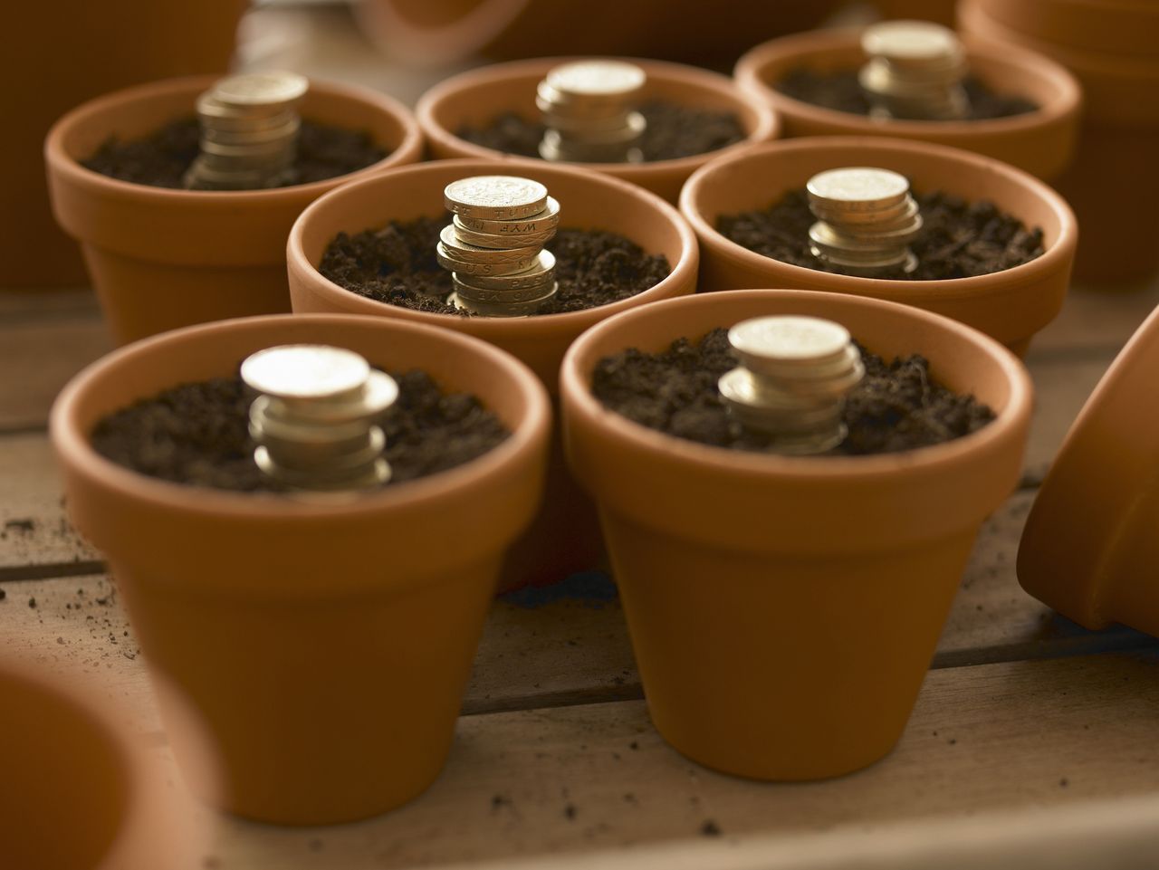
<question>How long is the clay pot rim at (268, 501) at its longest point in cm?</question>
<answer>8.6 cm</answer>
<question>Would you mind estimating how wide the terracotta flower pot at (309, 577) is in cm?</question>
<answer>9.1 cm</answer>
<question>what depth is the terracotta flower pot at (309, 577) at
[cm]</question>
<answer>36.7 cm</answer>
